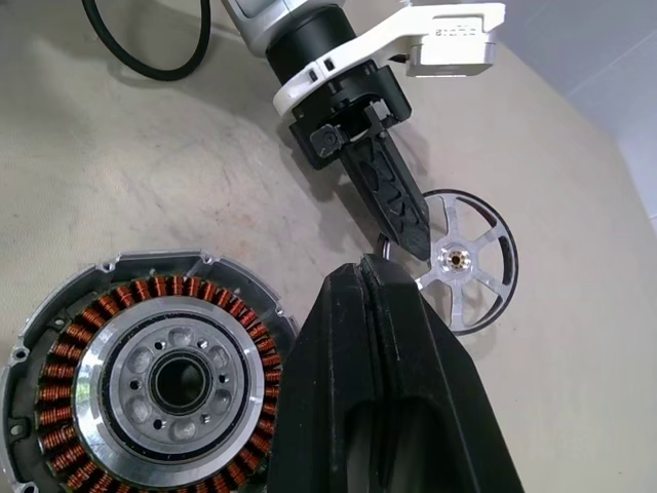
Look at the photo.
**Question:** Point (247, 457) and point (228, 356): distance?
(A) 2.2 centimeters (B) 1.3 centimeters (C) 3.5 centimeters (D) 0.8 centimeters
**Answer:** C

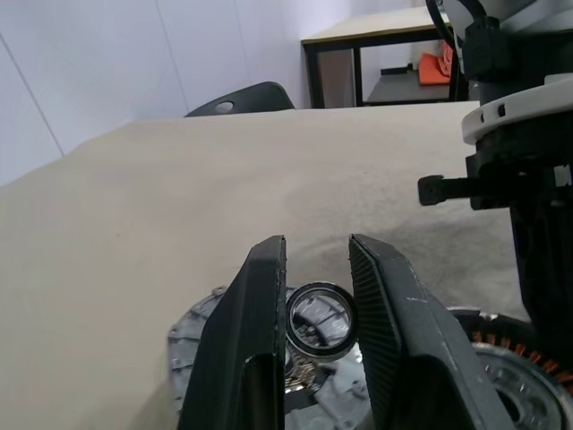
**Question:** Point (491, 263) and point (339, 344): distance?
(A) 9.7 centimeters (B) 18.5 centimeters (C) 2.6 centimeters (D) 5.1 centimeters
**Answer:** B

